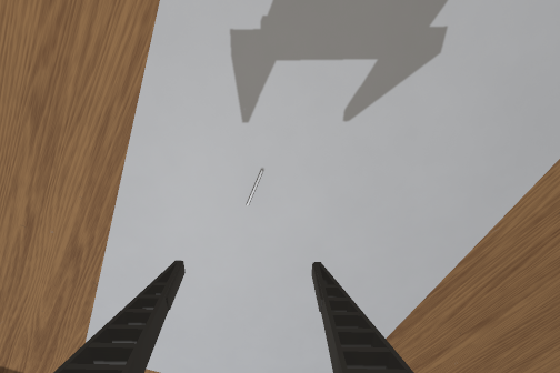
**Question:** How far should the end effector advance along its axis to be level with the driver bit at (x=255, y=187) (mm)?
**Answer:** 112 millimetres

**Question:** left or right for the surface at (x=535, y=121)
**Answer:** right

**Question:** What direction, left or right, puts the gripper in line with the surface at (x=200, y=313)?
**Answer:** left

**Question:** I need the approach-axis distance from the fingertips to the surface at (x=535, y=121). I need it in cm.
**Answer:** 12.0 centimetres

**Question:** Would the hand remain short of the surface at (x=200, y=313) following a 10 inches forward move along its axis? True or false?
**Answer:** false

